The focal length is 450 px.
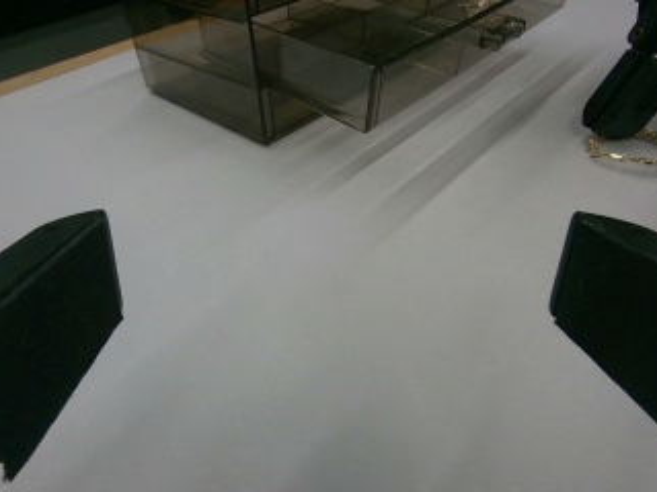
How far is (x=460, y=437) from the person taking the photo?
5.35 inches

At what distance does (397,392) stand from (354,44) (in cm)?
21.9

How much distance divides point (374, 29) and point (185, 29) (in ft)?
0.390

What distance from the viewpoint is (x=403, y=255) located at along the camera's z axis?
0.636ft

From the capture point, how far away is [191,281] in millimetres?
186

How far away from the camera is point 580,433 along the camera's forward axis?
136mm

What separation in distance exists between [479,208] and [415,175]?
1.52 inches

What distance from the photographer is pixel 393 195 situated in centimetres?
22.5

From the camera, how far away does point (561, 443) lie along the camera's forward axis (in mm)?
134

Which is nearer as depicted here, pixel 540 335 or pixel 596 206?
pixel 540 335

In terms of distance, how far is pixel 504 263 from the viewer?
7.44 inches

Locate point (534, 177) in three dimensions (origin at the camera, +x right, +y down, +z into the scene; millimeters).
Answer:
(104, -35, 232)

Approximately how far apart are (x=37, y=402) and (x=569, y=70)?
0.368 meters

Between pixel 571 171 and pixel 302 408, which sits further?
pixel 571 171

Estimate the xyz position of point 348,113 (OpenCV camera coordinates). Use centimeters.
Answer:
(0.9, -6.1, 20.8)

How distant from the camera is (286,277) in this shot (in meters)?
0.186

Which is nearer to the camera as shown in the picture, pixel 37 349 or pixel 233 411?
pixel 37 349

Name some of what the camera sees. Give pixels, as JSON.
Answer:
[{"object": "bracelet", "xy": [639, 150]}]
